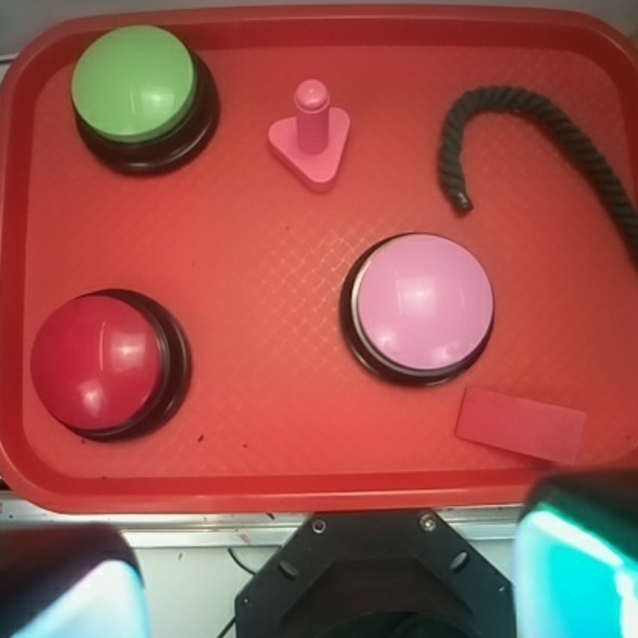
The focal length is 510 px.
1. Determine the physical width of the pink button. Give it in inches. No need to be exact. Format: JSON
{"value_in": 3}
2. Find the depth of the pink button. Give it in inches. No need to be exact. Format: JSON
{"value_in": 11}
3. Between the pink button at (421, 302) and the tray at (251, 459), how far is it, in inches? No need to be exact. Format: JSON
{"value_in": 5}
